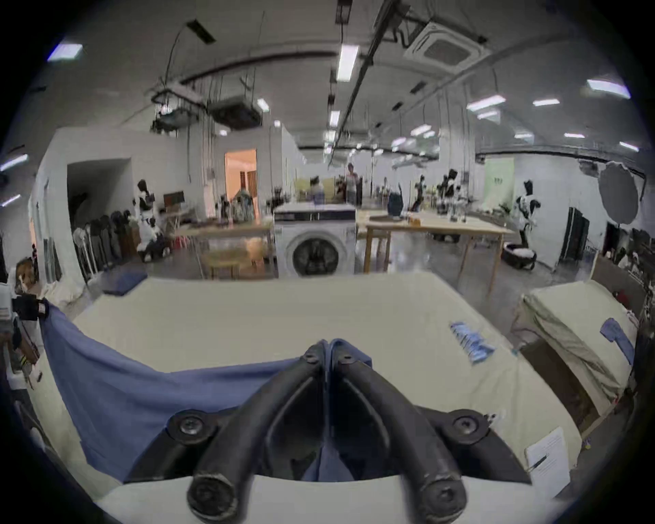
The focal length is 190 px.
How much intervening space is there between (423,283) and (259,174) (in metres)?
6.082

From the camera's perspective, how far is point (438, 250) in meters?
3.229

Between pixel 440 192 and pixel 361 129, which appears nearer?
pixel 440 192

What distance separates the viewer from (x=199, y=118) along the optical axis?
3.923 meters

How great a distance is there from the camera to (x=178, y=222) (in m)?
3.588

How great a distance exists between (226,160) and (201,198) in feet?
4.978

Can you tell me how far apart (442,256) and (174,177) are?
6995mm

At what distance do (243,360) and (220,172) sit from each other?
6.682 m

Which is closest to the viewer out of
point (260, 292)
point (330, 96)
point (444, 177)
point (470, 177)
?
point (260, 292)

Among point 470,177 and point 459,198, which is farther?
point 470,177

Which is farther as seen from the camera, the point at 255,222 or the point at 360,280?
the point at 255,222

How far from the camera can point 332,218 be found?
4.341 feet

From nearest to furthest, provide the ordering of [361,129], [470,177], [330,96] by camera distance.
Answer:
[470,177]
[330,96]
[361,129]

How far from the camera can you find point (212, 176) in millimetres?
5180

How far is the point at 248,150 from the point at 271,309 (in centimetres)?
628.6

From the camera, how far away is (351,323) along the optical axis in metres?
0.632

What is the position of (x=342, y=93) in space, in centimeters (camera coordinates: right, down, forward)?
(62.9, -689.6, 595.0)

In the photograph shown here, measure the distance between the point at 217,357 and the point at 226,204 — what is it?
350.2 centimetres

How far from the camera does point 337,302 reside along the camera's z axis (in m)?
0.754

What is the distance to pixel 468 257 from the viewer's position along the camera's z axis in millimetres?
2834

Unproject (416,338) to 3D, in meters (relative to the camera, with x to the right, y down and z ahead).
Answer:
(0.282, 0.241, 0.544)

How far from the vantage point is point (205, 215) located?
511.0 cm

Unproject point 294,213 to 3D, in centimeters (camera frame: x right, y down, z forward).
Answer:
(-22.6, -33.7, 130.3)
